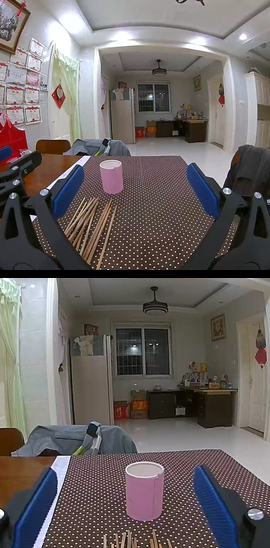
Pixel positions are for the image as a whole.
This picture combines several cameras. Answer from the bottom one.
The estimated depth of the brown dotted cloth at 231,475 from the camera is 59.2cm.
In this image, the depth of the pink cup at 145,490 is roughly 41.1cm.
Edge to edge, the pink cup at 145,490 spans 7.7cm.
